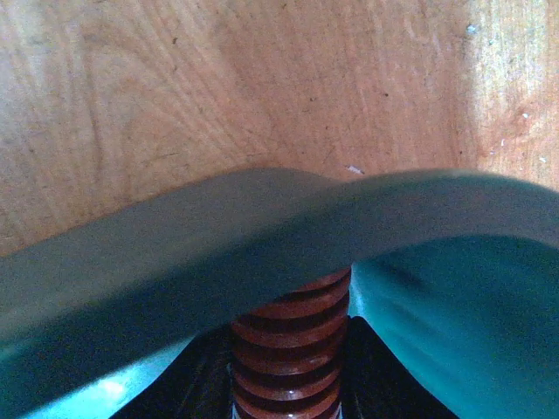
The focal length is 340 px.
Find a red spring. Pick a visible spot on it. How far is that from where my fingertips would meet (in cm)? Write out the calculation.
Where the fingertips would meet: at (288, 333), depth: about 9.5 cm
Red spring: at (286, 349), depth: about 7.7 cm
Ahead = object depth - fingertip depth = 7.7 - 9.5 = -1.8 cm
Right of the fingertips: about -0.1 cm
Down from the fingertips: about -0.3 cm
Total distance = sqrt(ahead^2 + right^2 + down^2) = sqrt((-1.8)^2 + (-0.1)^2 + (-0.3)^2) = 1.8 cm
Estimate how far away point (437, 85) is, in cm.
10.4
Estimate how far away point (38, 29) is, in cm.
6.6
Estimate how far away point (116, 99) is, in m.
0.074
